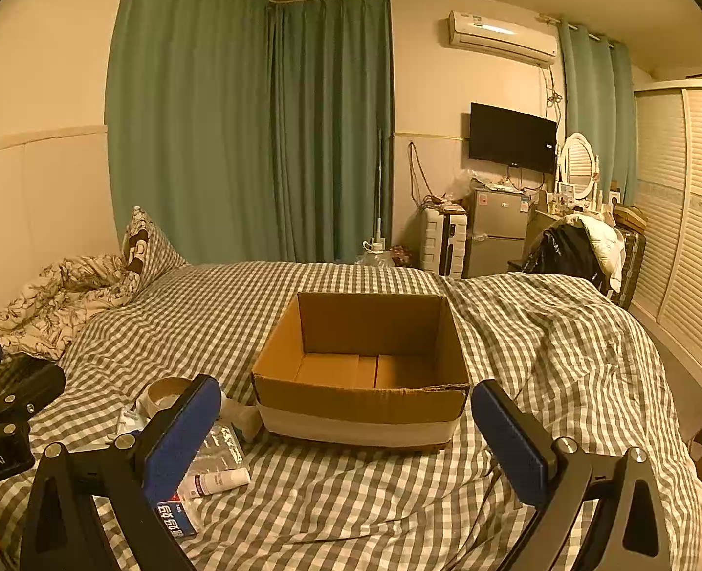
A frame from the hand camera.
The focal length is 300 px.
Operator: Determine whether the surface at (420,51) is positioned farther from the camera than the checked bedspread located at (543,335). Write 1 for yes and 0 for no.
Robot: 1
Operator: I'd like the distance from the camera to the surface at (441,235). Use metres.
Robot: 1.815 metres
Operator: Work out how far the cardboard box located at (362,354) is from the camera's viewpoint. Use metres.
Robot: 0.466 metres
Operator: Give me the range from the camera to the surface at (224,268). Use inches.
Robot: 31.9 inches
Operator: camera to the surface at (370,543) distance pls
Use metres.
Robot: 0.203 metres
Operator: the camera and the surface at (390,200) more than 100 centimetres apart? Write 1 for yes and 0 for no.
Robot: 1
